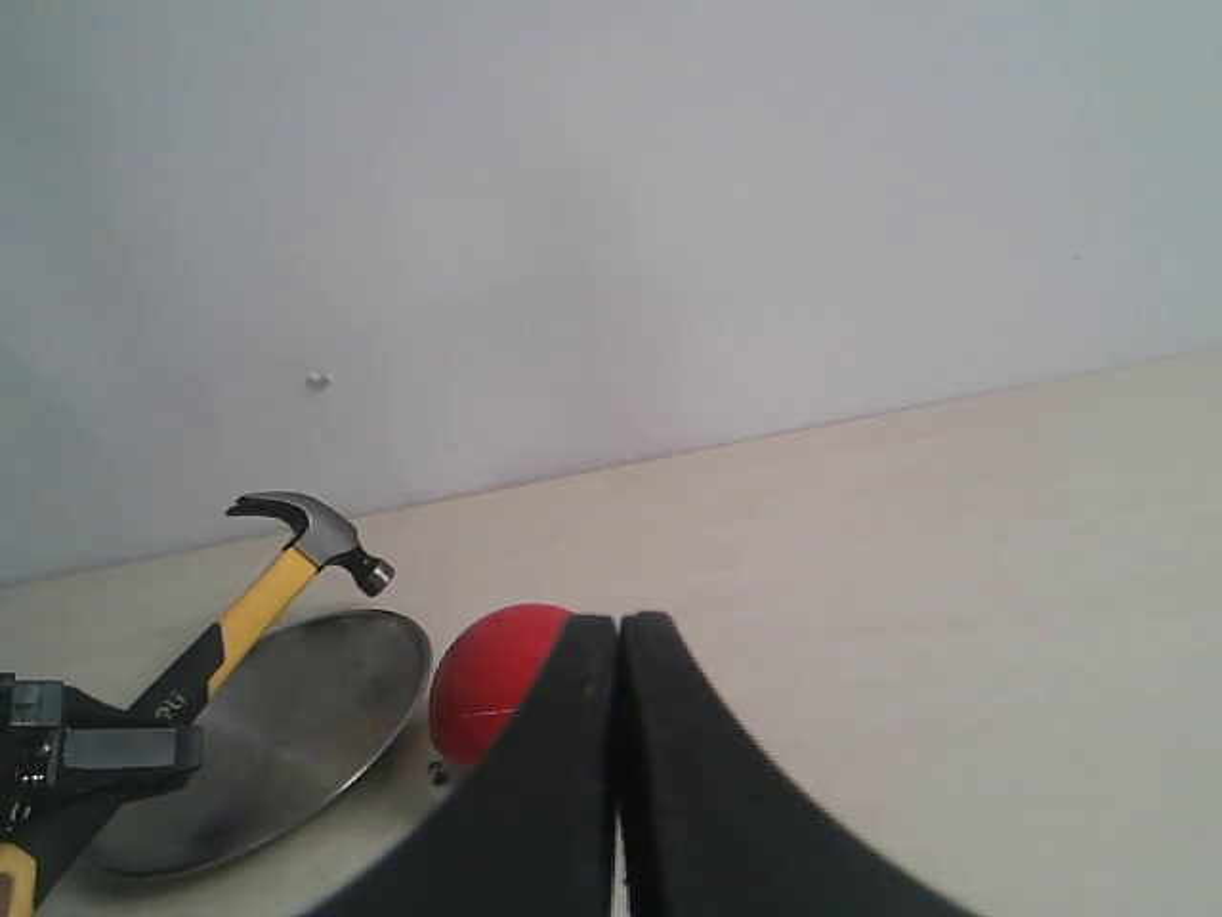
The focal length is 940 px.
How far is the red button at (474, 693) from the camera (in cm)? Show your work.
Actual size: about 7.4 cm
Endpoints: (441, 753), (526, 604)
Apparent size = sqrt((526 - 441)^2 + (753 - 604)^2) = 172 px
Depth = focal length * actual size / apparent size = 940 * 7.4 / 172 = 40.4 cm
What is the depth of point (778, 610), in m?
0.50
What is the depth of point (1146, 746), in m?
0.36
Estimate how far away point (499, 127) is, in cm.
60.8
